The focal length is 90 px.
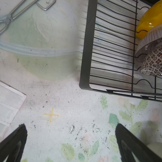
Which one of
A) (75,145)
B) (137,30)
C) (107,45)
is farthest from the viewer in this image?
(137,30)

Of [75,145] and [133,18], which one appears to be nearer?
[75,145]

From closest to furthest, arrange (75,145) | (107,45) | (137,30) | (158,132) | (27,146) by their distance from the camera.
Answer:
(27,146), (75,145), (107,45), (137,30), (158,132)

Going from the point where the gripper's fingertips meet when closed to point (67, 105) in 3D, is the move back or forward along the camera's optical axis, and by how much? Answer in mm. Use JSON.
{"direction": "forward", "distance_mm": 122}

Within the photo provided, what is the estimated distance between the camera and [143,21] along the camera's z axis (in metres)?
0.256

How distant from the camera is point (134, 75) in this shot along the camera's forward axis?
300 mm

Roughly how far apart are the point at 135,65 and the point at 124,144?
26.6 cm

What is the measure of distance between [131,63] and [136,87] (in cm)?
7.1

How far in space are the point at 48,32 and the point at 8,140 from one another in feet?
0.676

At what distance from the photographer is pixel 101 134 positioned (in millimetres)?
249

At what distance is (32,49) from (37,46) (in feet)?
0.045

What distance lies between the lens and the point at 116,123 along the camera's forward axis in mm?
268

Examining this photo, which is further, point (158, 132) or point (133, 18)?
point (158, 132)

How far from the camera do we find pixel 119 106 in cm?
27.4

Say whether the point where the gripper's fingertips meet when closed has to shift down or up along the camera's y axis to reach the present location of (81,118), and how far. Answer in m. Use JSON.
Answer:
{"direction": "down", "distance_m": 0.038}

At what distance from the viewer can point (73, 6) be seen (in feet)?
0.758

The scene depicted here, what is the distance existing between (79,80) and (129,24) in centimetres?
23.6

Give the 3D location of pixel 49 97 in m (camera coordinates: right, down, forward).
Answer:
(-0.072, 0.036, 0.201)

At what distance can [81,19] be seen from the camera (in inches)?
9.37

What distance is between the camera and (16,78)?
177mm

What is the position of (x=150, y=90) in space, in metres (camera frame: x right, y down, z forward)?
(0.224, 0.028, 0.324)

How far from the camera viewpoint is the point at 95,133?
242 mm

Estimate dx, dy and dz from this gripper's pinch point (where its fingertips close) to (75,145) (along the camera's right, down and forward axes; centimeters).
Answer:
(-0.3, 9.5, 12.6)

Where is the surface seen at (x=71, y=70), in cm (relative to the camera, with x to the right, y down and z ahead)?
(-2.4, -2.6, 22.4)

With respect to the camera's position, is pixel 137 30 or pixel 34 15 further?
pixel 137 30

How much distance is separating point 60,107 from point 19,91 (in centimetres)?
9.3

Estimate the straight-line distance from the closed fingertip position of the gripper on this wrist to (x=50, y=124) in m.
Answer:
0.128
